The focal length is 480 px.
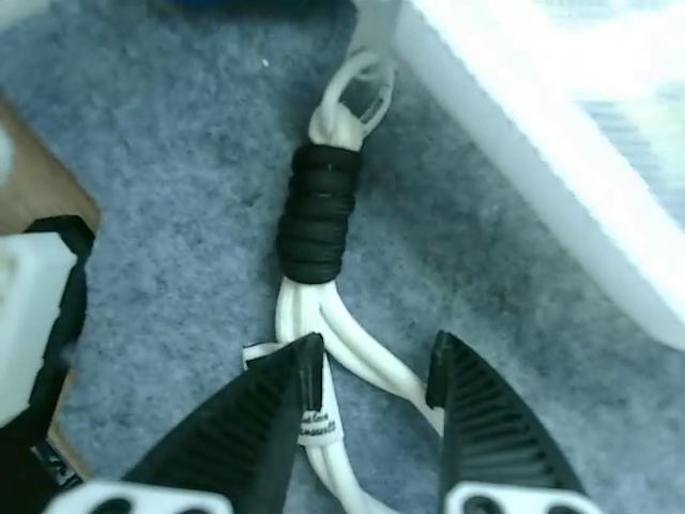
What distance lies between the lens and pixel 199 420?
93mm

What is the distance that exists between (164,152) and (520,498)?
0.373 ft

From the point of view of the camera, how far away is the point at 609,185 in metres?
0.085

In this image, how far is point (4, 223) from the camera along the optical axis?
5.34 inches

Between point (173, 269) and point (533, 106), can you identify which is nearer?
point (533, 106)

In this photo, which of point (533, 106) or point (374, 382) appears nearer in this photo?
point (533, 106)

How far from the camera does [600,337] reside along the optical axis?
0.123 m

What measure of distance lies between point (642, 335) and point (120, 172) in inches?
5.60

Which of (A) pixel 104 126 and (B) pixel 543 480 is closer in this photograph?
(B) pixel 543 480

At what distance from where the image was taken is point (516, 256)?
123mm

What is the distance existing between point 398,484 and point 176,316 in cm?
7.6

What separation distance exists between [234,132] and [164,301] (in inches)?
1.96

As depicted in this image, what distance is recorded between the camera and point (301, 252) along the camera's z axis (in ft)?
0.387

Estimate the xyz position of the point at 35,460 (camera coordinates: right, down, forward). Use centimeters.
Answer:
(-9.3, 6.0, 14.1)

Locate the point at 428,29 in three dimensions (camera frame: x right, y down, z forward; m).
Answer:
(0.013, -0.039, 0.083)

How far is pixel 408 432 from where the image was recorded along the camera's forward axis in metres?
0.131

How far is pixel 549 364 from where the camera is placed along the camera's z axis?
125 millimetres

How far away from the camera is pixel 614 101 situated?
0.359 feet

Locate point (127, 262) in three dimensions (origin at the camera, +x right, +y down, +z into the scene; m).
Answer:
(-0.062, 0.002, 0.133)
